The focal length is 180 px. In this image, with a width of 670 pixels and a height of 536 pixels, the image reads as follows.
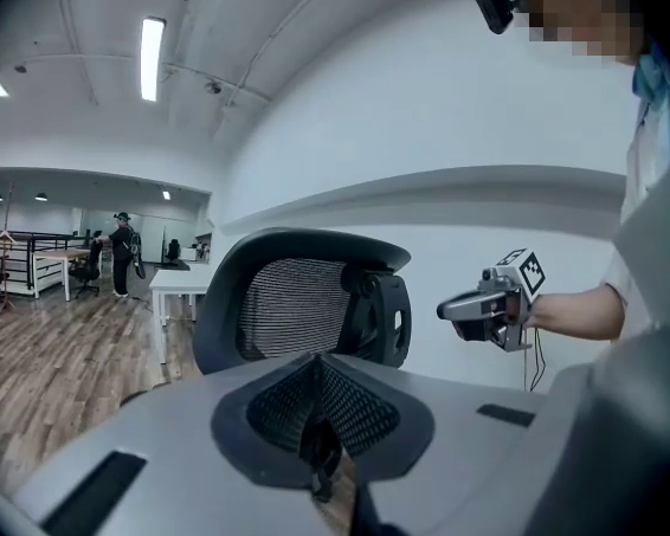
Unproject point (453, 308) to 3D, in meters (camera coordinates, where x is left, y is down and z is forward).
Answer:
(-0.175, 0.058, 0.237)

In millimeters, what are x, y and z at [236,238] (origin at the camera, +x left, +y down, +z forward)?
(1510, -466, 2482)

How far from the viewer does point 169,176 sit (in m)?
2.32

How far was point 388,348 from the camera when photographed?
0.600ft

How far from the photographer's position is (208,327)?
0.540 feet

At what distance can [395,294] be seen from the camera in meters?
0.21

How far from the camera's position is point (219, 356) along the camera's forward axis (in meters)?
0.16

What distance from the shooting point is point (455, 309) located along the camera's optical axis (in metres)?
0.24

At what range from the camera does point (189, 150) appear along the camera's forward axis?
8.182 feet

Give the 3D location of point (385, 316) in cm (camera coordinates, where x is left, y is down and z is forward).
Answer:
(-5.4, 5.2, 18.6)

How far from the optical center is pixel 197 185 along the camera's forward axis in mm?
2718

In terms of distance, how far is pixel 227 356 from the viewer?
0.17 m
